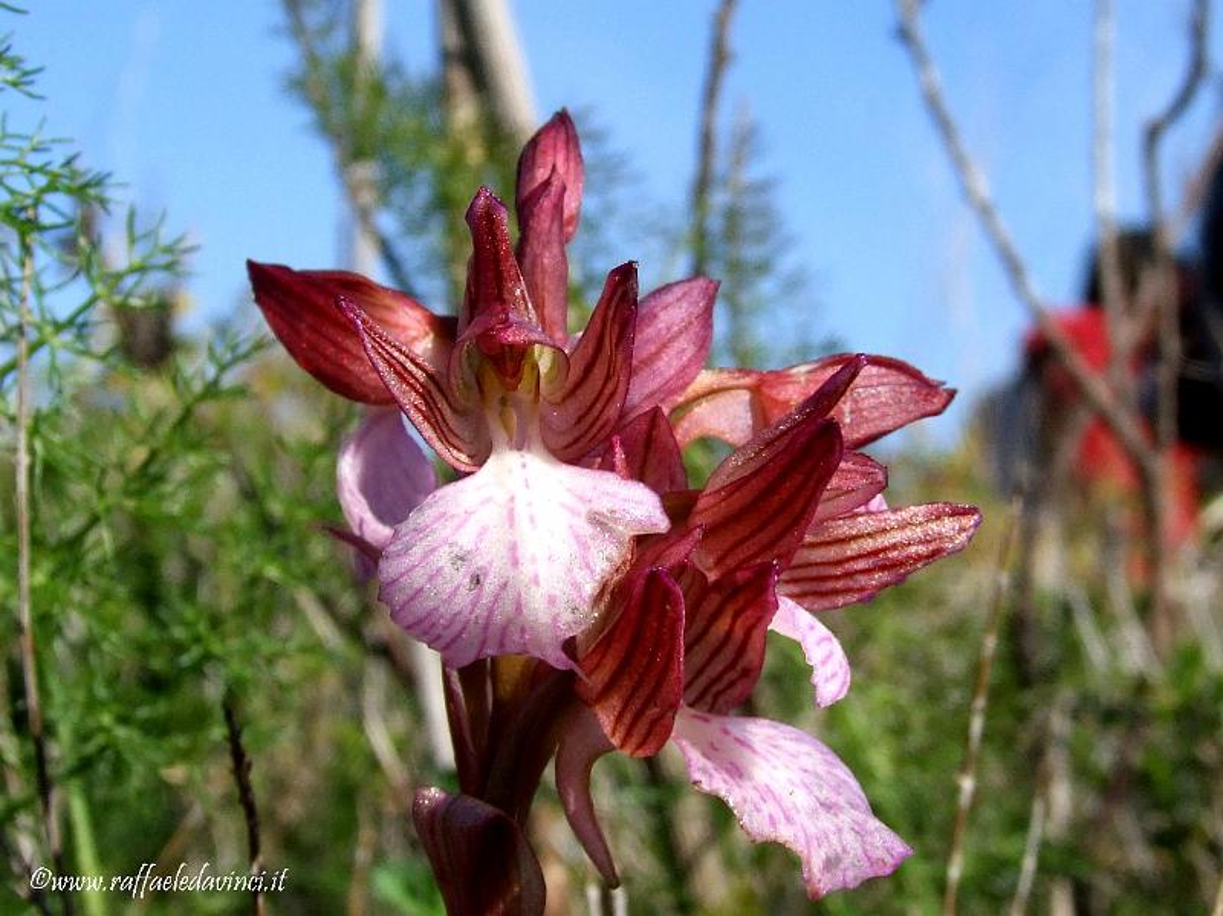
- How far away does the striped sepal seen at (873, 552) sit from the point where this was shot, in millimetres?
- about 128 millimetres
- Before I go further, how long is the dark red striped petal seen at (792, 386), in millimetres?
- about 18 millimetres
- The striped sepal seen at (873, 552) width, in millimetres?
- about 5 millimetres
